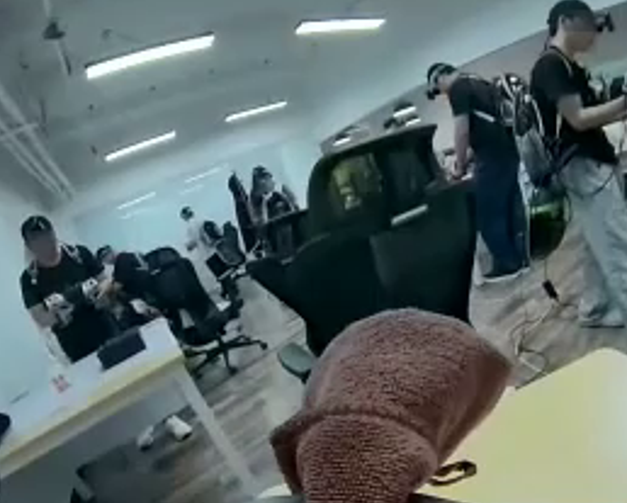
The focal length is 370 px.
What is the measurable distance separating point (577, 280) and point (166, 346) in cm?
256.1

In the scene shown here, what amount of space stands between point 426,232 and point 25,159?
490.5 cm

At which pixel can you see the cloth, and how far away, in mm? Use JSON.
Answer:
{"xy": [365, 499], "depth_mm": 76}

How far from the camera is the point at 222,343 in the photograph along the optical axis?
314.9cm

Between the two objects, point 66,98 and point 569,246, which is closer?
point 569,246

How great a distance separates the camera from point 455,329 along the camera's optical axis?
0.11 meters

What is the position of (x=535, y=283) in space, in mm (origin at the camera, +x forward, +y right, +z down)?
(2388, 1620, 195)

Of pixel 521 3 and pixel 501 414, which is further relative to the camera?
pixel 521 3

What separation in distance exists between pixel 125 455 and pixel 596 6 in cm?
606.6

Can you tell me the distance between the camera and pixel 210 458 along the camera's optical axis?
185.0cm

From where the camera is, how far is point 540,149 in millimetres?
1508

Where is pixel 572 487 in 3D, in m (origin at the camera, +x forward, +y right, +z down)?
(0.283, 0.275, 0.246)

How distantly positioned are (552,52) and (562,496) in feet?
5.81

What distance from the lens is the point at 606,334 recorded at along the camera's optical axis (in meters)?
1.50

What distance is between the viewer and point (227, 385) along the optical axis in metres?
2.72

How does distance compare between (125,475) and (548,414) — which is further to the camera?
(125,475)

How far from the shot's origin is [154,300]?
9.418ft

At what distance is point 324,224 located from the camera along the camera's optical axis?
0.76 meters
